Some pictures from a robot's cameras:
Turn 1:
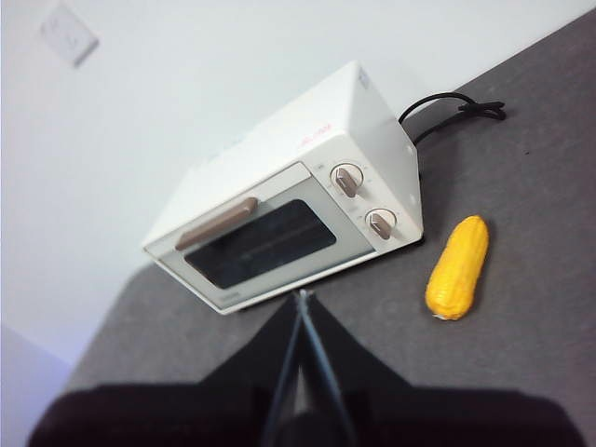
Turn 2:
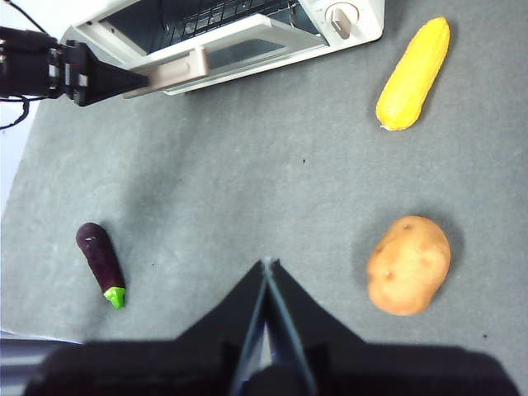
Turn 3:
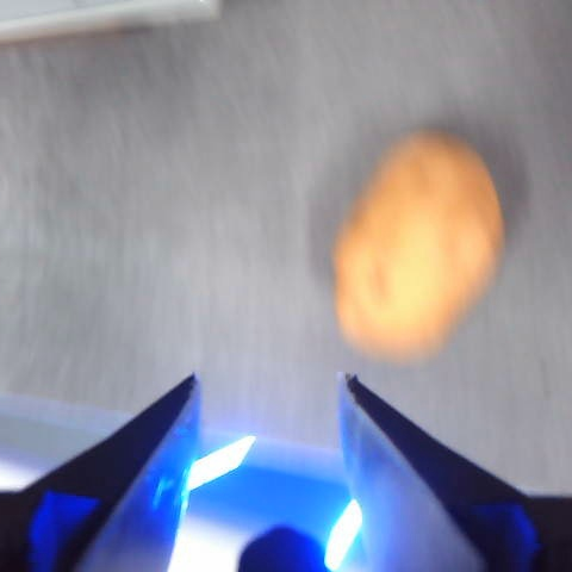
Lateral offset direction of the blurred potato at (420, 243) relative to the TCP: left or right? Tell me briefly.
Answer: Right, that's it.
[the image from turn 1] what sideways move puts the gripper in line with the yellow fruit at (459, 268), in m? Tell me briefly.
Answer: Estimate: 0.16 metres right.
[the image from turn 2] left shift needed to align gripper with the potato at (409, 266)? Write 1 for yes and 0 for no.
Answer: 0
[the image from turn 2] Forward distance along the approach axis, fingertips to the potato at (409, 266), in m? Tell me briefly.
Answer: That'd be 0.16 metres.
